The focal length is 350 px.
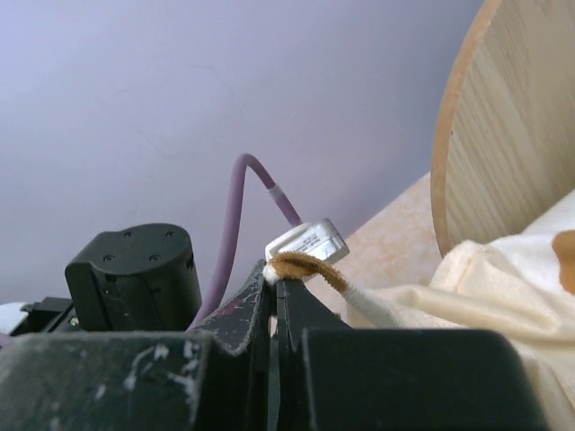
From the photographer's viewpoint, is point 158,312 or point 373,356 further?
point 158,312

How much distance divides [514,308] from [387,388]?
0.464 feet

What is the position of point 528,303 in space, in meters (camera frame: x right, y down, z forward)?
(0.096, 0.034, 0.139)

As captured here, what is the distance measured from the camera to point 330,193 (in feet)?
2.045

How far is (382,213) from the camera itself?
1.854 feet

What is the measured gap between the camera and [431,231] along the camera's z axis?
0.455 m

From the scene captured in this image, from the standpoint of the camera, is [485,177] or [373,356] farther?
[485,177]

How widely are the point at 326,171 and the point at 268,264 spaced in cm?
49.3

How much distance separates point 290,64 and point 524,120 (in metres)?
0.428

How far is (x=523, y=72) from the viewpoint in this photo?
0.586 ft

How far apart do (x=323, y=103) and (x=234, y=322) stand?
544mm

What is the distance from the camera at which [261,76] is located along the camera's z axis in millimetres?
547

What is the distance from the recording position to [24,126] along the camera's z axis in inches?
19.60

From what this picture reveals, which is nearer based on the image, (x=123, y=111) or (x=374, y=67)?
(x=123, y=111)

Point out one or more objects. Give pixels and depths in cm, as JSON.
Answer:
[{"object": "rounded wooden board", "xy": [503, 136], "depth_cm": 18.4}]

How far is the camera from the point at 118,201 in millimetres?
558

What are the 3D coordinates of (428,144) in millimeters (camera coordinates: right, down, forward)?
(254, -134, 632)

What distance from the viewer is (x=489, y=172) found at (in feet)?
0.612
